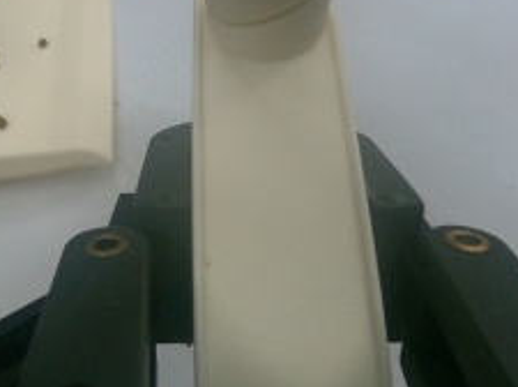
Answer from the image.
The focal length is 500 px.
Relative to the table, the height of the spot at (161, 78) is 0 centimetres.
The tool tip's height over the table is 8 centimetres.
